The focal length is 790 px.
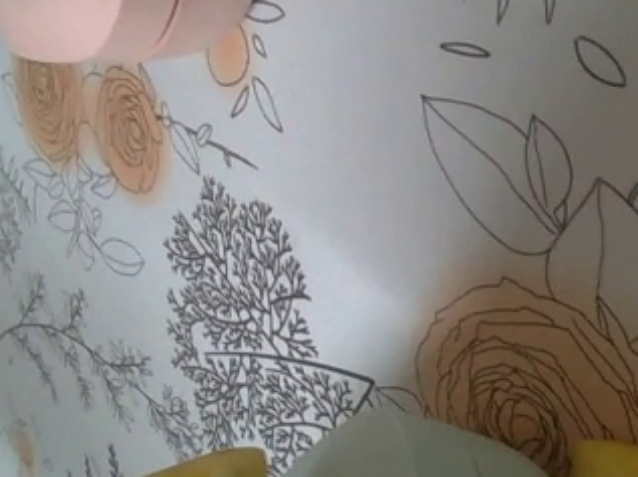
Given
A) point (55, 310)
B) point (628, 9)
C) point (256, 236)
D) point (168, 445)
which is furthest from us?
point (55, 310)

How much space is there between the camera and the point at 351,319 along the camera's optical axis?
123 mm

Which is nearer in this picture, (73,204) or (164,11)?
(164,11)

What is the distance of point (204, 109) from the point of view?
0.14 m

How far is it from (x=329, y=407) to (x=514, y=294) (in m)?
0.05

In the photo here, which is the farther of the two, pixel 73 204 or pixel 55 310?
pixel 55 310

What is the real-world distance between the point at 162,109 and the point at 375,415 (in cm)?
8.4

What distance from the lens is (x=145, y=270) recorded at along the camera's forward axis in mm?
175

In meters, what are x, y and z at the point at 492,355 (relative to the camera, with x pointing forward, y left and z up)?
(0.102, -0.023, -0.015)

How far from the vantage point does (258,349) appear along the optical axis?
0.15 metres

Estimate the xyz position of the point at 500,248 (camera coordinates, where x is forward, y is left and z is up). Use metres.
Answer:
(0.097, -0.023, -0.001)

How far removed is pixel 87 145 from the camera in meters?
0.18

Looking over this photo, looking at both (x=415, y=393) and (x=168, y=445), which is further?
(x=168, y=445)

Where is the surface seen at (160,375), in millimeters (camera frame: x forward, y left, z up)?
(180, 34, -30)

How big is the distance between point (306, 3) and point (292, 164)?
26 mm

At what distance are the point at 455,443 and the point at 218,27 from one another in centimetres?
7.4

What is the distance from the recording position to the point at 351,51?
0.362ft

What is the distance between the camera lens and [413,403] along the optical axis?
0.382 feet

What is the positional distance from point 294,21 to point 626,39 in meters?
0.06

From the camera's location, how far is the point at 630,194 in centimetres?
8.1

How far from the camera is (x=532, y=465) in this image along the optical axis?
0.09 metres

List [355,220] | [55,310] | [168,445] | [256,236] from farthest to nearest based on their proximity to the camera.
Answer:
[55,310], [168,445], [256,236], [355,220]
